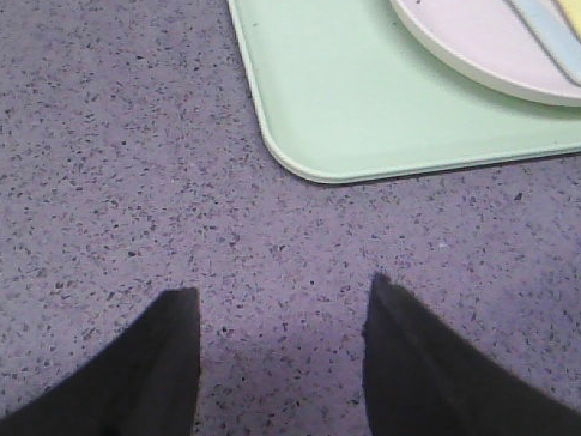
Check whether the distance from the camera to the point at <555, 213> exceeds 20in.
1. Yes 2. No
2
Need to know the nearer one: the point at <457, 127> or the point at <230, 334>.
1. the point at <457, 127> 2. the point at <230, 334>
2
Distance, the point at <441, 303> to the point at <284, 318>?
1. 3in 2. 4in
1
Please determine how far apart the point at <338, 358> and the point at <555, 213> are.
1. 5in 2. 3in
1
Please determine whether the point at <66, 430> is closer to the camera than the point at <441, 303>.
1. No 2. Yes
2
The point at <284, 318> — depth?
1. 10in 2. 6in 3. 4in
1
